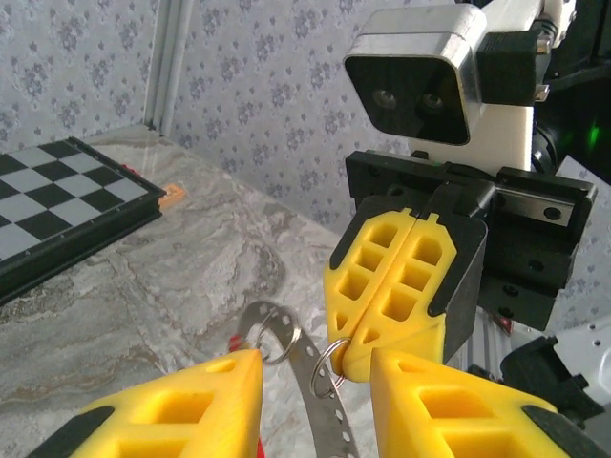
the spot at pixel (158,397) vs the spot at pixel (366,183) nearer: spot at pixel (158,397)
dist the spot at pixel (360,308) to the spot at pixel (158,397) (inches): 3.2
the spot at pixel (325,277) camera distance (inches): 5.9
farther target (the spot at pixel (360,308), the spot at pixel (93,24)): spot at pixel (93,24)
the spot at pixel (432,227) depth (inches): 5.6
